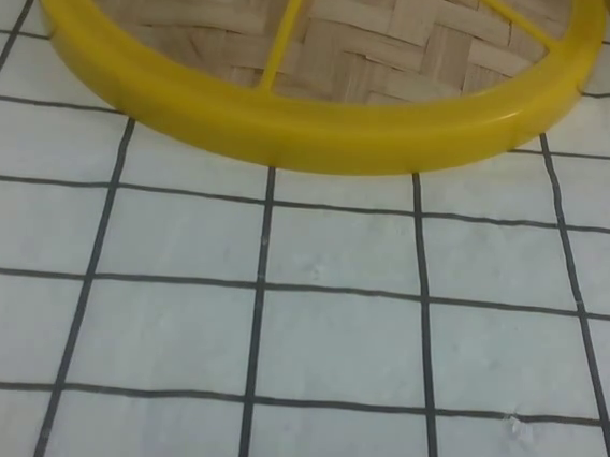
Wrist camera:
Let me know the depth of point (x=132, y=448). Report lengths in metres. Format: JSON
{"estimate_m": 0.237}
Are the camera and the lid @ (x=318, y=12) separated by more than 0.1 m? Format: JSON
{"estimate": true}
need distance the lid @ (x=318, y=12) to point (x=132, y=448)
Report lengths in metres. Format: JSON
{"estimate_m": 0.170}
Which one is more distant from the lens: point (x=347, y=126) or point (x=35, y=319)? Format: JSON
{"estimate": "point (x=347, y=126)"}
Point (x=86, y=27) — depth? Report lengths in metres. Format: JSON
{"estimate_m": 0.336}
As seen in the photo, which lies farther from the camera: point (x=469, y=245) or point (x=485, y=399)? Format: JSON
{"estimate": "point (x=469, y=245)"}
Compute the depth of point (x=191, y=128) in camera coordinates. Report lengths in metres. Format: JSON
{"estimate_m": 0.321}
